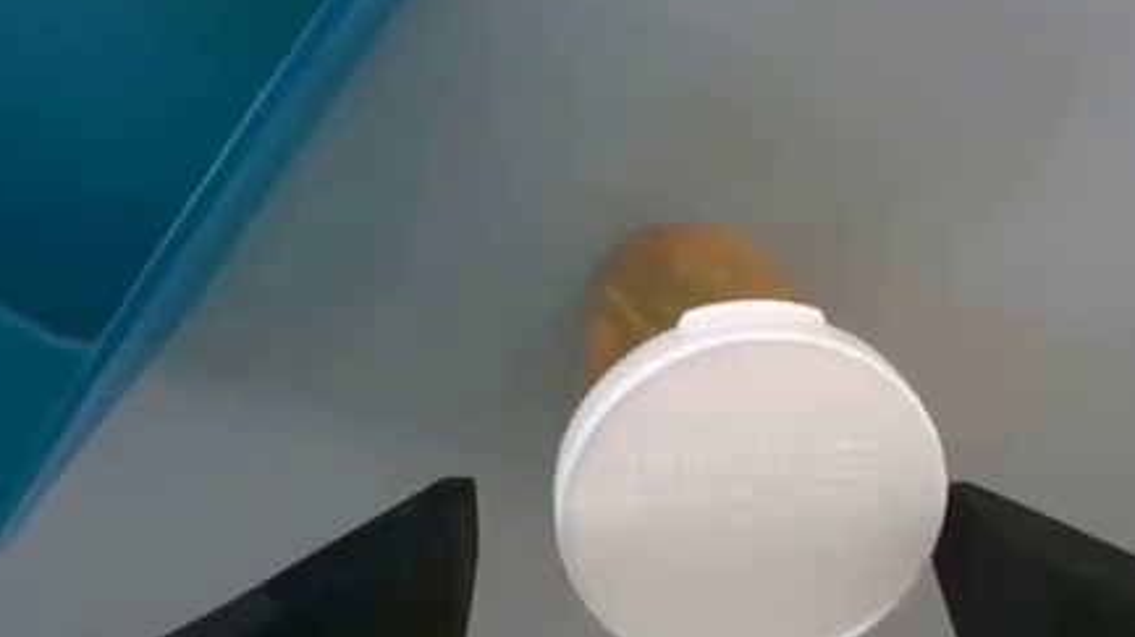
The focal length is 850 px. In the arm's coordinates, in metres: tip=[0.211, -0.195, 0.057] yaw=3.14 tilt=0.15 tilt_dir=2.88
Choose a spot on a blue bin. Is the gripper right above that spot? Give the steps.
Blue bin: pixel (27, 229)
Going straight down, the gripper lands at: (712, 515)
Error right in the picture ≈ -0.105 m
Error up in the picture ≈ 0.028 m
Picture right, in the arm's axes = (cos(yaw), sin(yaw)) = (cos(3.14), sin(3.14)) = (-1.000, 0.002)
Picture up, in the arm's axes = (-sin(yaw), cos(yaw)) = (-0.002, -1.000)
Move = error right × picture right + error up × picture up = -0.105 × (-1.000, 0.002) + 0.028 × (-0.002, -1.000) = (0.105, -0.028) m
New position = tip + move = (0.211, -0.195) + (0.105, -0.028) = (0.316, -0.223) m
Distance to move = √(0.105² + (-0.028)²) = 0.109 m
Lined up (within 0.02 m)? 0.109 ≥ 0.02, so no
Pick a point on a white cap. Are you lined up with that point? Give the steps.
White cap: pixel (753, 478)
Going straight down, the gripper lands at: (712, 515)
Error right in the picture ≈ 0.001 m
Error up in the picture ≈ 0.013 m
Picture right, in the arm's axes = (cos(yaw), sin(yaw)) = (cos(3.14), sin(3.14)) = (-1.000, 0.002)
Picture up, in the arm's axes = (-sin(yaw), cos(yaw)) = (-0.002, -1.000)
Move = error right × picture right + error up × picture up = 0.001 × (-1.000, 0.002) + 0.013 × (-0.002, -1.000) = (-0.001, -0.013) m
New position = tip + move = (0.211, -0.195) + (-0.001, -0.013) = (0.210, -0.208) m
Distance to move = √((-0.001)² + (-0.013)²) = 0.013 m
Lined up (within 0.02 m)? 0.013 < 0.02, so yes
